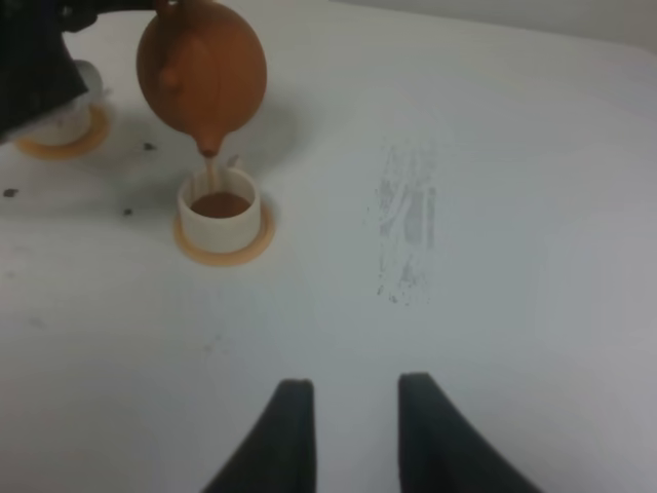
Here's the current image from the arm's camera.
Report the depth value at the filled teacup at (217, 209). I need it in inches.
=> 17.9 in.
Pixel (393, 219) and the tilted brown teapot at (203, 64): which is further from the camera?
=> Pixel (393, 219), by depth.
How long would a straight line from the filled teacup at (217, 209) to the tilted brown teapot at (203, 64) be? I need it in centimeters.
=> approx 12.5 cm
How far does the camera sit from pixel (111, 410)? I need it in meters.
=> 0.103 m, roughly.
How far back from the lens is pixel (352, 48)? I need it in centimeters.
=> 64.3 cm or so.
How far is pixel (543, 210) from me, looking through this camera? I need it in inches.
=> Maybe 20.3 in.
